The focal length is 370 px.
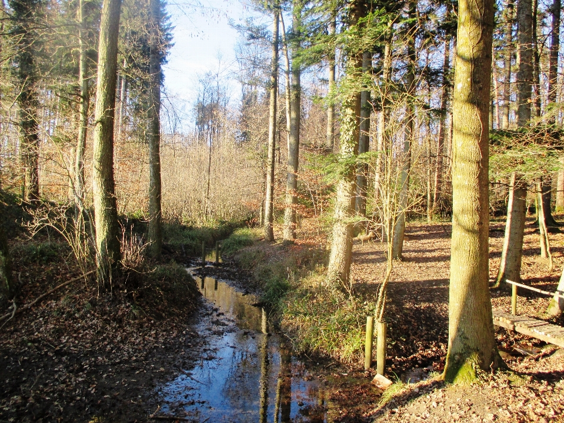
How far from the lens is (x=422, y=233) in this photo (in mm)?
18369

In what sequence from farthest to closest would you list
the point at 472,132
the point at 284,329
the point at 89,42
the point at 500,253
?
the point at 500,253, the point at 89,42, the point at 284,329, the point at 472,132

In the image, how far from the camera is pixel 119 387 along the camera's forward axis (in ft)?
19.4

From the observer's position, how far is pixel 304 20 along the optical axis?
12.8 meters

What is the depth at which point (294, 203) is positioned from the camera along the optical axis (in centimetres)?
1585

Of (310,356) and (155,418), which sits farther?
(310,356)

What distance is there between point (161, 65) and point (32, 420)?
10.8 metres

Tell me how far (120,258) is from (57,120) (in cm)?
1320

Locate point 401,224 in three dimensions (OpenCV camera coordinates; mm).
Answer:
(4068, 441, 12684)

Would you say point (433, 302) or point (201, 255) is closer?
point (433, 302)

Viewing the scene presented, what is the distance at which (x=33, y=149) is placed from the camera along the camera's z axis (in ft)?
39.8

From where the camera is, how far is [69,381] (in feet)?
19.2

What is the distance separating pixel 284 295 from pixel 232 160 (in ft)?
63.0

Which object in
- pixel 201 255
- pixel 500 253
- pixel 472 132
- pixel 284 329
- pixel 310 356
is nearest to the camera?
pixel 472 132

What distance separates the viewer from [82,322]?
7.42m

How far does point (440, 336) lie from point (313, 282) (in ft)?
10.5

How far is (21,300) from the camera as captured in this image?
756cm

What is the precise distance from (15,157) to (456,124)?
51.1ft

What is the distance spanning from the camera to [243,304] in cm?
1149

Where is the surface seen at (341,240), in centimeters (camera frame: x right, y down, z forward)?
(142, 69, 891)

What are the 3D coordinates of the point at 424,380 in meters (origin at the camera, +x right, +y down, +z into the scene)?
(2.14, 2.54, 5.57)

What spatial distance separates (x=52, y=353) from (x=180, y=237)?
45.4ft

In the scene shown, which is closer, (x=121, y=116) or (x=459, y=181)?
(x=459, y=181)
